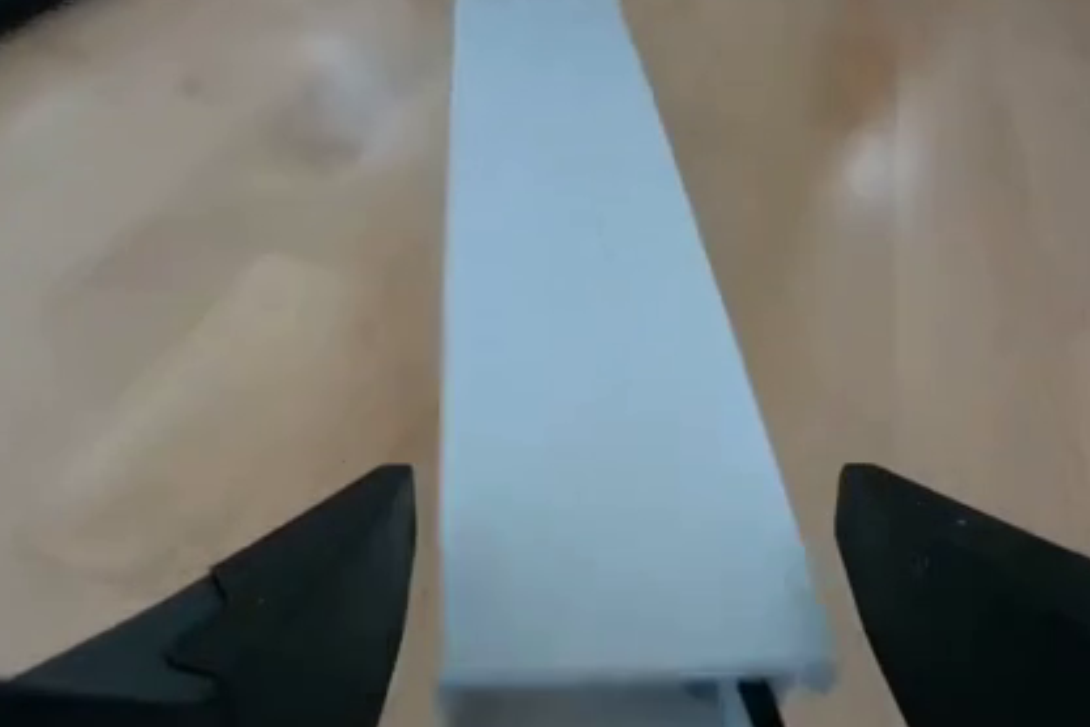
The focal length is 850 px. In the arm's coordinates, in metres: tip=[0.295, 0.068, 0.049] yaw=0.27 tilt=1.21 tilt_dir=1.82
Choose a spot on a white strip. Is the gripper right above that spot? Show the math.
White strip: at (626, 574)
Spot straight below the gripper: (634, 522)
Error right in the picture ~ -0.001 m
Error up in the picture ~ -0.008 m
Picture right, in the arm's axes = (cos(yaw), sin(yaw)) = (cos(0.27), sin(0.27)) = (0.964, 0.267)
Picture up, in the arm's axes = (-sin(yaw), cos(yaw)) = (-0.267, 0.964)
Move = error right * picture right + error up * picture up = -0.001 * (0.964, 0.267) + (-0.008) * (-0.267, 0.964) = (0.001, -0.008) m
Target = tip + move = (0.295, 0.068) + (0.001, -0.008) = (0.296, 0.060) m
Length of the move = sqrt(0.001**2 + (-0.008)**2) = 0.008 m
Lined up (within 0.02 m)? 0.008 < 0.02, so yes
